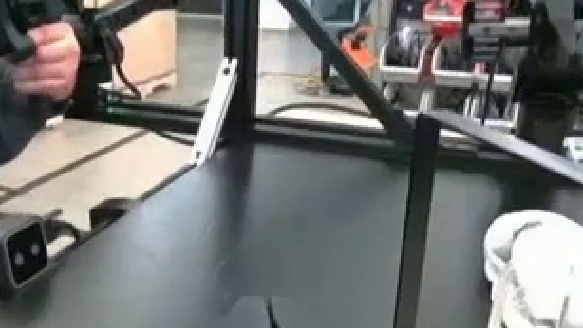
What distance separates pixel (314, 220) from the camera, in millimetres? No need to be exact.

approximately 578mm

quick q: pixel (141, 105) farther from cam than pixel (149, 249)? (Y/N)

Y

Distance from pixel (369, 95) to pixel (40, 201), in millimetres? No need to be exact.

approximately 2188mm

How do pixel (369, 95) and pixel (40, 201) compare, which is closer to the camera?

pixel (369, 95)

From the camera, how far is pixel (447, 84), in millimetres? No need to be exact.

approximately 2303mm

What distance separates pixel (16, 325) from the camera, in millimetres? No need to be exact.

approximately 391mm

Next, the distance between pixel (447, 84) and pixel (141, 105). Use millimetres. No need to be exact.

approximately 1621mm

